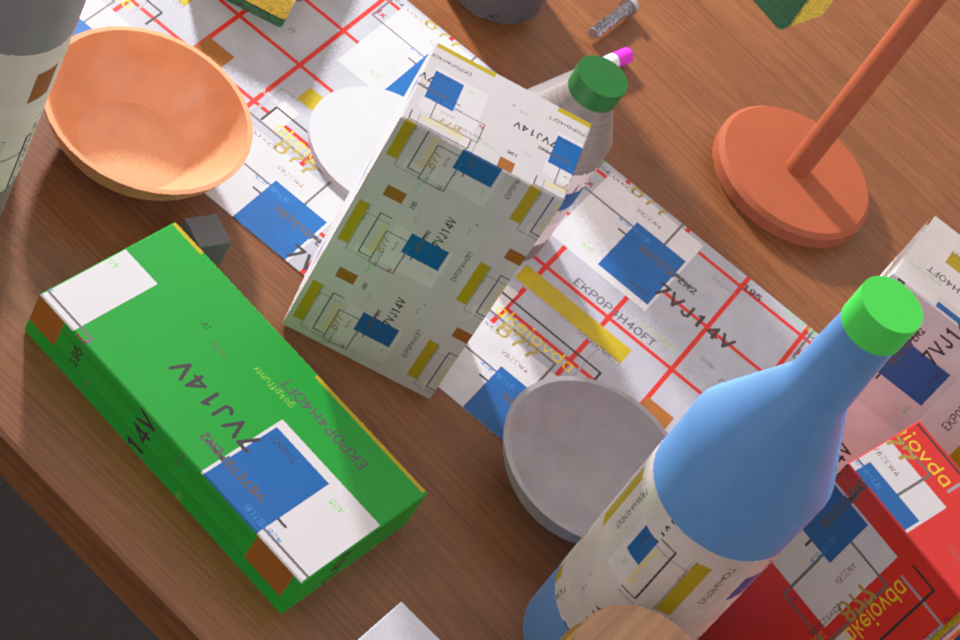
Give me the range from the camera to the spot at 759,436.
A: 3 ft
B: 2 ft
A: 3 ft
Estimate the distance from the camera to the bowl at 575,449.
A: 4 ft
B: 2 ft
A: 4 ft
Order the cube at 208,236 and the bottle at 729,480 by distance to the camera: which is closest?
A: the bottle
B: the cube
A: the bottle
Nearer to camera: the bolt at 614,18, or the spot at 806,582?
A: the spot at 806,582
B: the bolt at 614,18
A: the spot at 806,582
The spot at 866,84 — depth? Report lengths in feet.
5 ft
Along the viewing direction, how far away is the spot at 870,405?
A: 4 ft
B: 2 ft
A: 4 ft
What is the distance between the camera and the spot at 651,553?
A: 2 ft
B: 4 ft
B: 4 ft
Are the camera and the spot at 858,259 separated by more than 10 ft?
A: Yes
B: No
B: No
